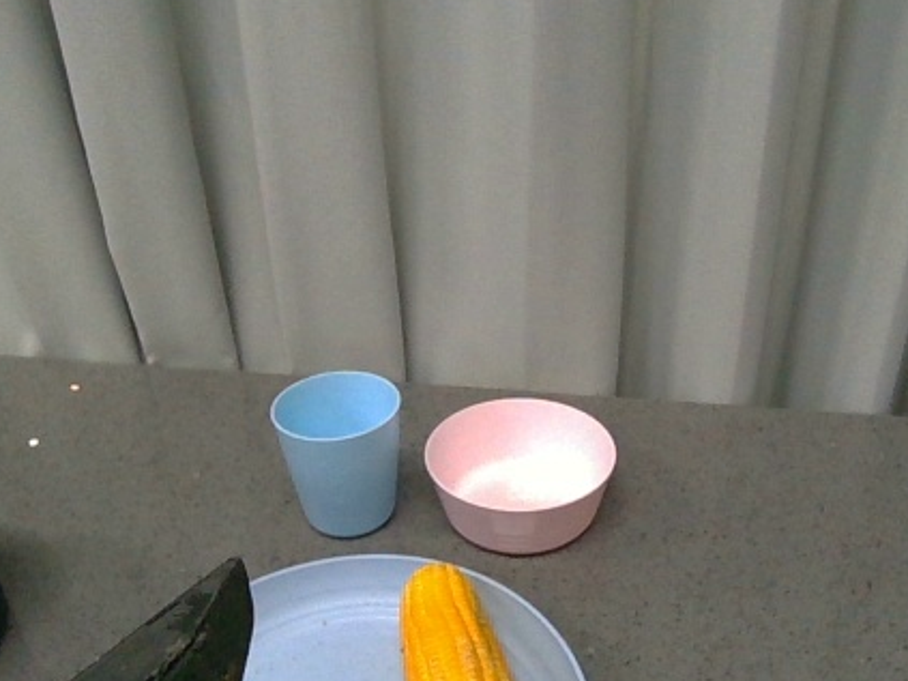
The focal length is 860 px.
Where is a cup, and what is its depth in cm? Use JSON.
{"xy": [335, 419], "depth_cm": 55.1}
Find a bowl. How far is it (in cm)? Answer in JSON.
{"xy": [518, 465], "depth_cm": 58.8}
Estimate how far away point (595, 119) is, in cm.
58.2
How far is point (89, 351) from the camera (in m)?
0.738
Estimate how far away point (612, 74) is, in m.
0.571
